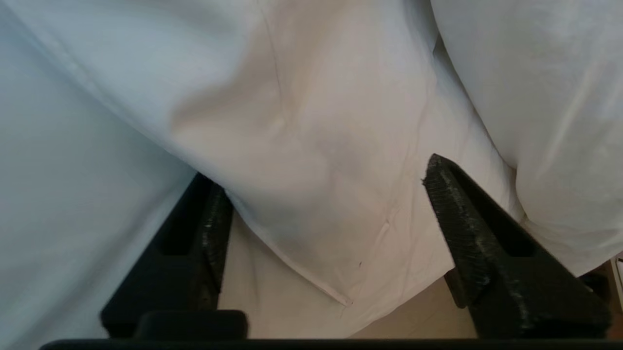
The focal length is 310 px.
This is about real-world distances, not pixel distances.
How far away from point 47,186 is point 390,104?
0.158 m

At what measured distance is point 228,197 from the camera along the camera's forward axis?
0.330 feet

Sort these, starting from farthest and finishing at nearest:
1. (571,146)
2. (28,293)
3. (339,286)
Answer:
1. (571,146)
2. (339,286)
3. (28,293)

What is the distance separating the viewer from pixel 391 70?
0.184 meters

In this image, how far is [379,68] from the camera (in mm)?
176

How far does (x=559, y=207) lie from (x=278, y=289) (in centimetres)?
27.7

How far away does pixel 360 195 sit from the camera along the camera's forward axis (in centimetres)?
15.5

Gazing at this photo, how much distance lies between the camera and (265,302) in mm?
129

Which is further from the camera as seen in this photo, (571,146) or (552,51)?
(571,146)

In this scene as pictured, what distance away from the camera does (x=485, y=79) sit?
0.190 m

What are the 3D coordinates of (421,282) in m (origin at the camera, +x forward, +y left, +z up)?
(0.234, -0.080, -0.079)

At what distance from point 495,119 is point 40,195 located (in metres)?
0.242

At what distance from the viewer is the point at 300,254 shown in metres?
0.133

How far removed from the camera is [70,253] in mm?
83

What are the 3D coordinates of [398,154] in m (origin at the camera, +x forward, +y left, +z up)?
(0.185, -0.050, 0.013)

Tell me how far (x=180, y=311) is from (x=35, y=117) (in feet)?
0.205

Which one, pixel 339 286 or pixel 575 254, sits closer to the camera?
pixel 339 286
